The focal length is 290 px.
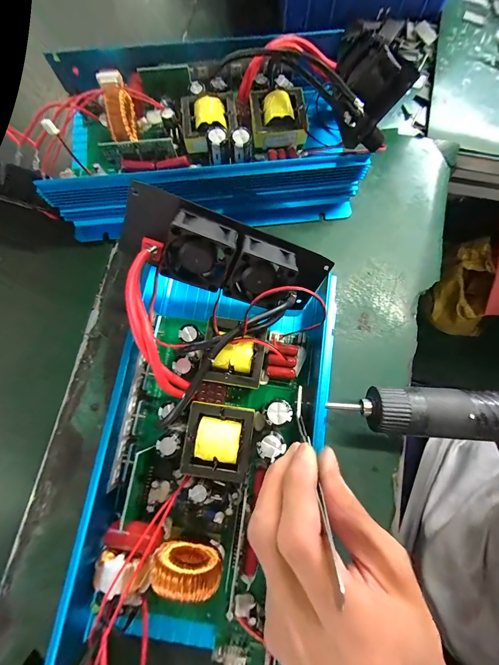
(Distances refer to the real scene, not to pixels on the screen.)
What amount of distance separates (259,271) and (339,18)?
0.327m

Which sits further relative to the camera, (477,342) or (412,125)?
(477,342)

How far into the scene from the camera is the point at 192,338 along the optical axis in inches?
8.29

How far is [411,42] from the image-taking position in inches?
12.69

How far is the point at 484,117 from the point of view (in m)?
0.302

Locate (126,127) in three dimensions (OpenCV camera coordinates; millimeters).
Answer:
(-101, -169, 237)

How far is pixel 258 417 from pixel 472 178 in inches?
13.86

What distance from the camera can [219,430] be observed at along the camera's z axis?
0.626 feet

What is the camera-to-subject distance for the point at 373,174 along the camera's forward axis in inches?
11.23

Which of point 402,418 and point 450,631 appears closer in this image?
point 402,418

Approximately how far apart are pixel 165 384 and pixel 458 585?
349mm

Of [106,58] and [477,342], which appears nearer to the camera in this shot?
[106,58]

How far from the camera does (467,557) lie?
0.936 ft

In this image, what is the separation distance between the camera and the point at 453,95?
30.3 centimetres

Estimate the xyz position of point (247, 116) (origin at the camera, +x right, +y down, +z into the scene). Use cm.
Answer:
(-0.2, -18.6, 24.9)

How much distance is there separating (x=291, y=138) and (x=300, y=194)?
1.82 inches

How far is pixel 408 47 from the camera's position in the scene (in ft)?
1.058

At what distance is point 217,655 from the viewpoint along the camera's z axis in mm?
188

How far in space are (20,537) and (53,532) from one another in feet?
0.079

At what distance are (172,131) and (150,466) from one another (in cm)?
27.5

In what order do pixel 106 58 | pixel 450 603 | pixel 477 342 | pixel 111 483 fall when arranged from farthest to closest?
pixel 477 342, pixel 450 603, pixel 106 58, pixel 111 483

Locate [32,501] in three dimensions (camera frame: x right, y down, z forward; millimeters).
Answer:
(-171, 133, 227)

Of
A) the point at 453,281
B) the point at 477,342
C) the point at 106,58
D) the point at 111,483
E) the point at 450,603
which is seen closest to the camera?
the point at 111,483
